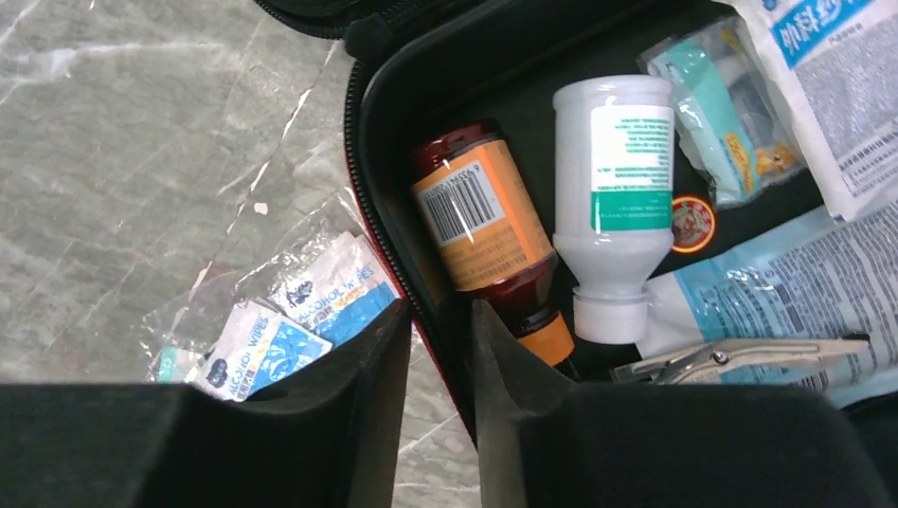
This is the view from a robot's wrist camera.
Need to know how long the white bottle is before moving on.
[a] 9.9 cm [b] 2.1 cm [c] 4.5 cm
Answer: [a]
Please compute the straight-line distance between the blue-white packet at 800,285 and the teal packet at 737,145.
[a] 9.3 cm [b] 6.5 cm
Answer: [b]
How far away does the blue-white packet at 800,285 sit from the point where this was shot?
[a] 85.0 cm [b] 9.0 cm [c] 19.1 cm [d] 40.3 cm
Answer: [c]
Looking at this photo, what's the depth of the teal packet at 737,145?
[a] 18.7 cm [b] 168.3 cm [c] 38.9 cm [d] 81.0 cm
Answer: [a]
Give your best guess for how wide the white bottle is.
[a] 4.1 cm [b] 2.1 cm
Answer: [a]
